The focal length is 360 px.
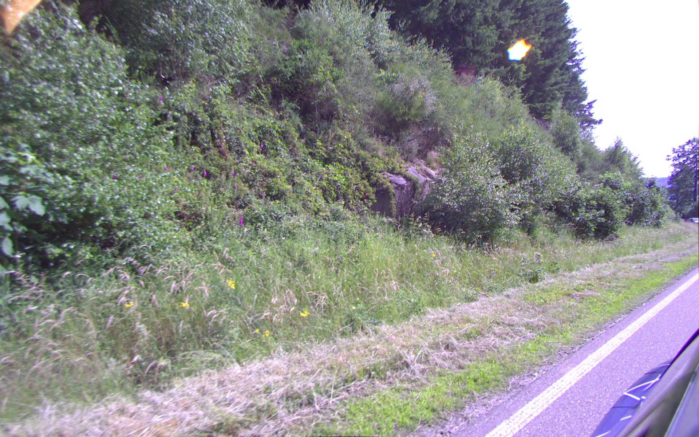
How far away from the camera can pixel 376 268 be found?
7.00 meters

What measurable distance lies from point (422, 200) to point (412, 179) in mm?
678

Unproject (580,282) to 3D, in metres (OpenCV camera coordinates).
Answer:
(5.24, 1.45, 8.04)

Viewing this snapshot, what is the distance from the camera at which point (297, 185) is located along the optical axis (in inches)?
342

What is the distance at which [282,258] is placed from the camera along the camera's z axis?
6.28m

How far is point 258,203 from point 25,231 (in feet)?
14.3

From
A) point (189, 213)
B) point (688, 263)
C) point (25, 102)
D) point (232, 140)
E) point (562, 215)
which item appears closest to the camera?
point (25, 102)

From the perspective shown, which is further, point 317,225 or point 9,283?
point 317,225

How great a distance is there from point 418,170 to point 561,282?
5.05 metres

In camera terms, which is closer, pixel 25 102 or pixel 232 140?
pixel 25 102

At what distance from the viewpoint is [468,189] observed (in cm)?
1089

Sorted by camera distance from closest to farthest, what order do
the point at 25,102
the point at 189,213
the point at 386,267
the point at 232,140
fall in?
the point at 25,102, the point at 189,213, the point at 386,267, the point at 232,140

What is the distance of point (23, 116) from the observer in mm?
4082

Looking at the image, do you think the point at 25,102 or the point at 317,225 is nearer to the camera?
the point at 25,102

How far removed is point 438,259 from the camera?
24.0 feet

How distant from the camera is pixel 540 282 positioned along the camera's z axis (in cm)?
832

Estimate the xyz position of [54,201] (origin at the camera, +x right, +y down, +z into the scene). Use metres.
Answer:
(-3.23, -0.13, 4.03)

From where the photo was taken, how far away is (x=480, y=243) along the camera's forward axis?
404 inches

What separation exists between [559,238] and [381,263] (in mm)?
9303

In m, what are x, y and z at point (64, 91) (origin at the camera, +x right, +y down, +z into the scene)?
(-3.06, -1.29, 3.94)

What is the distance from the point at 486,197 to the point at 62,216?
31.8 ft

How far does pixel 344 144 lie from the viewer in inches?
419

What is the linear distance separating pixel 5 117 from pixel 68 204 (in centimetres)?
137
